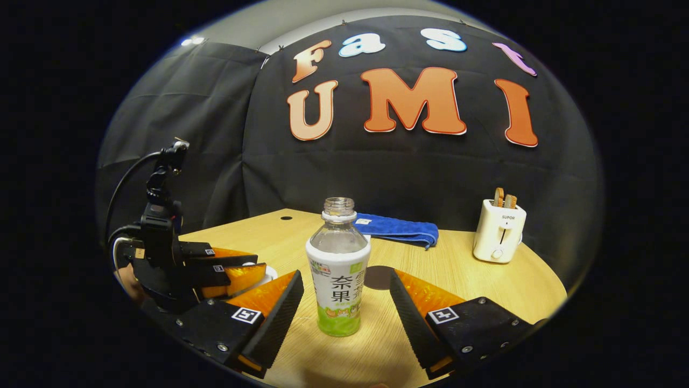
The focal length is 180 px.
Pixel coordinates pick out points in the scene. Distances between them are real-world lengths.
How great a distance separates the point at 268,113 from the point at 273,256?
774mm

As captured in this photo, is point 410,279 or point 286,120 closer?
point 410,279

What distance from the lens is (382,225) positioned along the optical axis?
0.536 metres

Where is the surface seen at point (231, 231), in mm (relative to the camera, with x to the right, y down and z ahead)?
(-404, 131, 502)

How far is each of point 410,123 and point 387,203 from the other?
313 millimetres

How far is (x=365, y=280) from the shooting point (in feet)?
0.970

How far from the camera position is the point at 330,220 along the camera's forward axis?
128mm

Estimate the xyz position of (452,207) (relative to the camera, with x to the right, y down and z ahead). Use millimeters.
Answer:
(346, 30, 490)

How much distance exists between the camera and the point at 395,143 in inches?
20.43

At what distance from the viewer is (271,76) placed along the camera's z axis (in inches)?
27.33

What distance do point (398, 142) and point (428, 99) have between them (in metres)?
0.196

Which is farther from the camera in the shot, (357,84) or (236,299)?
(357,84)

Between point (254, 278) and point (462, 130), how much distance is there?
62.9 cm

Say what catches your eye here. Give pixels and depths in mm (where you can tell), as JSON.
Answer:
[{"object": "white toaster", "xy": [499, 231]}, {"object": "coaster", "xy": [378, 277], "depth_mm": 306}, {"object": "water bottle", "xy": [338, 269]}]

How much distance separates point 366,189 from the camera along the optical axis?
615 millimetres

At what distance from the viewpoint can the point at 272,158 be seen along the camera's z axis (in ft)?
2.493

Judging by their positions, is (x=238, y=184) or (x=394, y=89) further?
(x=238, y=184)

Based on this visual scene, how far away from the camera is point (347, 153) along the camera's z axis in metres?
0.611
